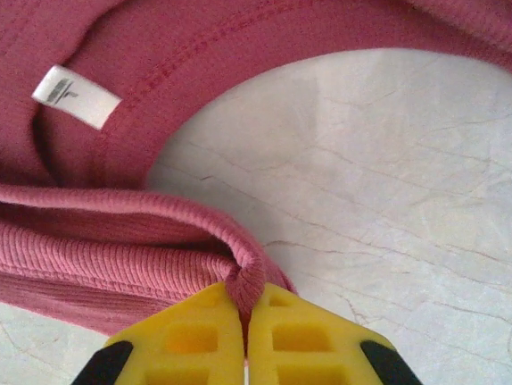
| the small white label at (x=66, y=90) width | 1.0 centimetres |
